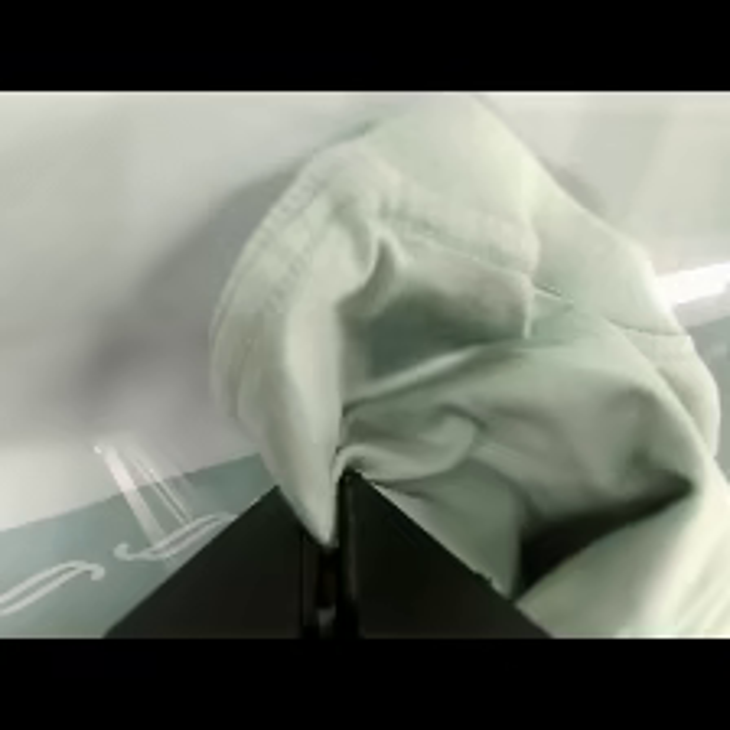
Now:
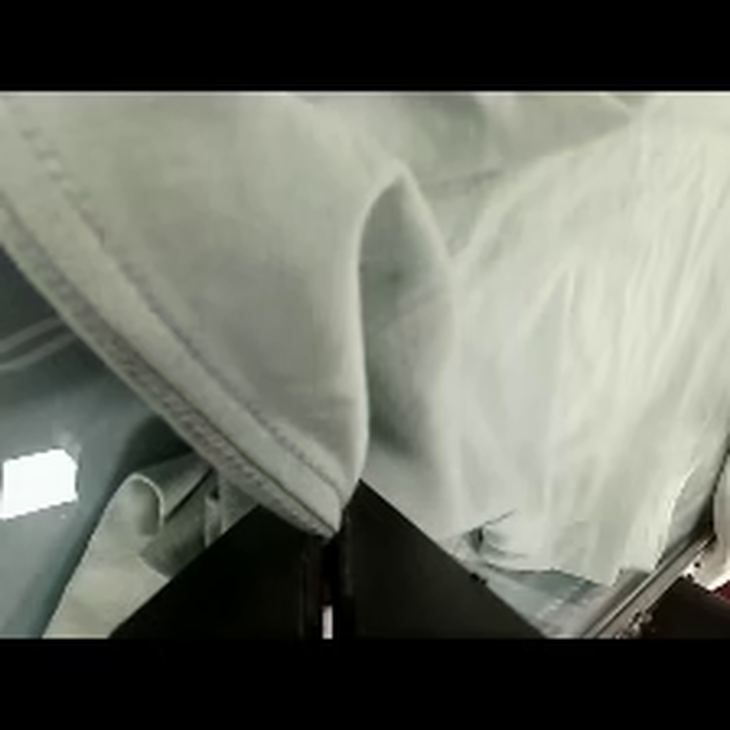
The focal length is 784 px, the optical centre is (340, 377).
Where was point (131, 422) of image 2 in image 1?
out of view
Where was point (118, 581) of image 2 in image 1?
out of view
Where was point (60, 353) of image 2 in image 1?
out of view
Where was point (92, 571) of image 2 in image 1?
out of view
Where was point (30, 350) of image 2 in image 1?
out of view
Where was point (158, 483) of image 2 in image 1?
out of view
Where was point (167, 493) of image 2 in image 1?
out of view
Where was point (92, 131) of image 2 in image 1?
out of view
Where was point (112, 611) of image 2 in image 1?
out of view
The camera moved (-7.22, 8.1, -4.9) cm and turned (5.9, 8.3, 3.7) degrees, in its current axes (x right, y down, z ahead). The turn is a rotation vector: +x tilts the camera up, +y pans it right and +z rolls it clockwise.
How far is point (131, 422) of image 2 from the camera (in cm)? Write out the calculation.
Match in image 1: out of view, so can't triangulate
Estimated depth ≈ 16.6 cm
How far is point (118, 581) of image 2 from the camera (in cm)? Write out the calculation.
Match in image 1: out of view, so can't triangulate
Estimated depth ≈ 18.0 cm
